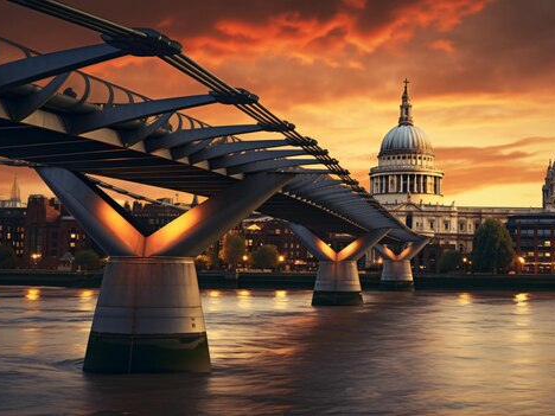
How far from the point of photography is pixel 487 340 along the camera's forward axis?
58.6 meters

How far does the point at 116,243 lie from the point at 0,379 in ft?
23.3

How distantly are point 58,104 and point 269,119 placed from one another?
7024 mm

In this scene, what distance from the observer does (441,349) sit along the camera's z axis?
5329 centimetres

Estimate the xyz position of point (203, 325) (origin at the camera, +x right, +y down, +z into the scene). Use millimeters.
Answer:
(-2832, 4489, 38088)

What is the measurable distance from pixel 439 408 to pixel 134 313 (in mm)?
11525

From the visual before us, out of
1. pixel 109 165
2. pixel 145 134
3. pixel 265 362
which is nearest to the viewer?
pixel 145 134

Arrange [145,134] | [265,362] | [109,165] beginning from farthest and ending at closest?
[265,362] > [109,165] > [145,134]

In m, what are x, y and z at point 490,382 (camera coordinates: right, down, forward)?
(8.24, 6.75, 38.30)

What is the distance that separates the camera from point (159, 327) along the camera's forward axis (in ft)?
119

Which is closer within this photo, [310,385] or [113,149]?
[113,149]

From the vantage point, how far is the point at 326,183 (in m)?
51.9

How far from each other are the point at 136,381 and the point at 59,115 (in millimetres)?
11444

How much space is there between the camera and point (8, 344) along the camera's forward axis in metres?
53.5

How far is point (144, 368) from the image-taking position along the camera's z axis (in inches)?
1412

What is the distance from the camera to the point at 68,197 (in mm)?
36620

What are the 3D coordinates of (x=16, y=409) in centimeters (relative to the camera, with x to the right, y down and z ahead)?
(-803, 620, 3077)

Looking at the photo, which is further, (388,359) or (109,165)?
(388,359)

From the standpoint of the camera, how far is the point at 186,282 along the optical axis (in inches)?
1469

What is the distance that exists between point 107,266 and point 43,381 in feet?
16.0

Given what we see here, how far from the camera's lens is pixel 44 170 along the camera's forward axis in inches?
1446

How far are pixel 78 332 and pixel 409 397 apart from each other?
104 ft

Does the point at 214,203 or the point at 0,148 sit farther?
the point at 214,203
